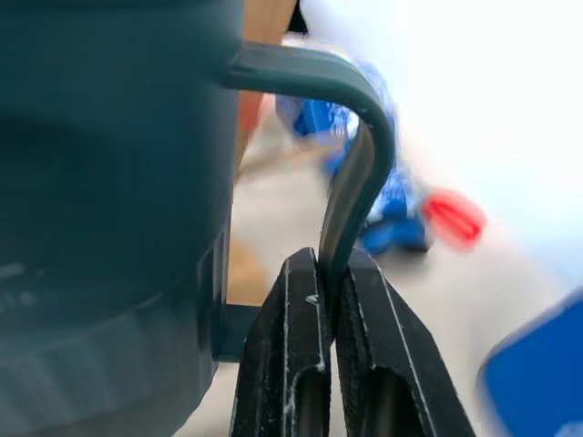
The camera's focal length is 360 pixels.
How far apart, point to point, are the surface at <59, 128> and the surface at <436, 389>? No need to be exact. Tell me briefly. roughly 7 cm
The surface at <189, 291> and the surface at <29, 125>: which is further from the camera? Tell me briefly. Farther: the surface at <189, 291>
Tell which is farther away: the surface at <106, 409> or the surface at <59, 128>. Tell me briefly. The farther one is the surface at <106, 409>.
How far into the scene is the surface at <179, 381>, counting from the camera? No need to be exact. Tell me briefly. Its depth is about 9 cm.
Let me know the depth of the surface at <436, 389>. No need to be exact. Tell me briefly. 6 cm, roughly.
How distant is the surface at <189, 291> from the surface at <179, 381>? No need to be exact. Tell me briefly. About 3 cm apart.
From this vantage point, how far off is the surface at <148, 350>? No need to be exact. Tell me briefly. The surface at <148, 350> sits about 7 cm away.
